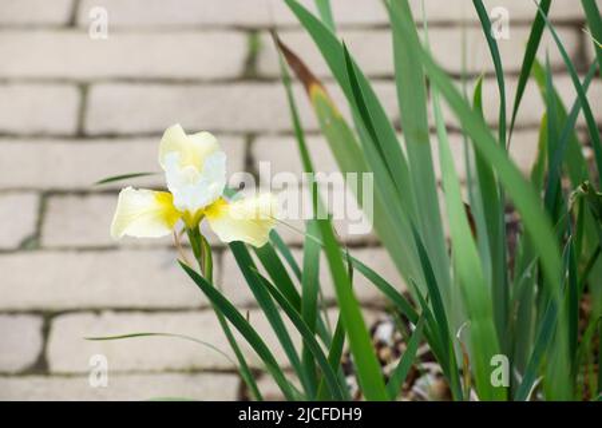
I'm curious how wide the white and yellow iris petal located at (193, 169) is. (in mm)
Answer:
35mm
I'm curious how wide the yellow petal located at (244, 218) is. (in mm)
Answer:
24mm
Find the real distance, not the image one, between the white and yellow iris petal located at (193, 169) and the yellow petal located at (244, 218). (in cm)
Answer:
4.0cm
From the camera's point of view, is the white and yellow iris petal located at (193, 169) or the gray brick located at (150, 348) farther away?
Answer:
The gray brick
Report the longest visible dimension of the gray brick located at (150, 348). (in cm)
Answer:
20.8cm
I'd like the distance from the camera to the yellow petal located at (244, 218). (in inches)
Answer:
34.4in
